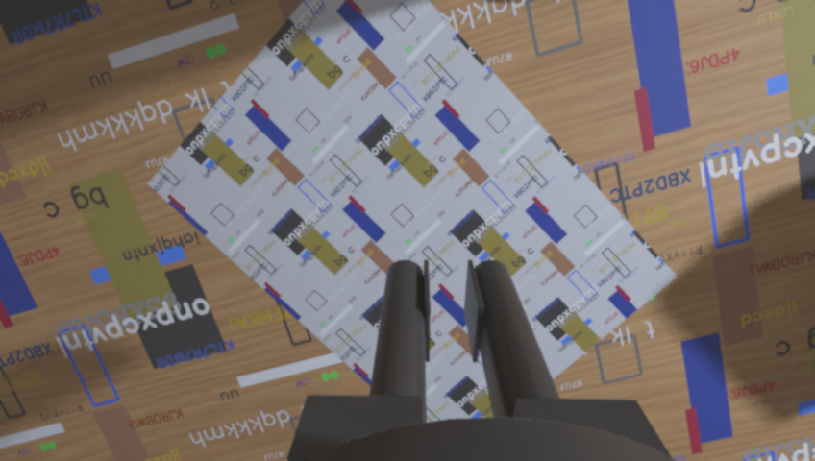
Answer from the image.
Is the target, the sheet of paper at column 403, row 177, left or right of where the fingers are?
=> left
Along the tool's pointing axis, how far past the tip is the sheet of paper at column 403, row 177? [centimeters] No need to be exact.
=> 12 centimeters
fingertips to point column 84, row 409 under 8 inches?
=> no
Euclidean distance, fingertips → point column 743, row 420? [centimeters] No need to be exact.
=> 29 centimeters
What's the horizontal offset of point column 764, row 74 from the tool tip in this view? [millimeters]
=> 202 millimeters to the right
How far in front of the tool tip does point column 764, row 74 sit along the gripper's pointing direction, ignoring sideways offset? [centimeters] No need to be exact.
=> 14 centimeters
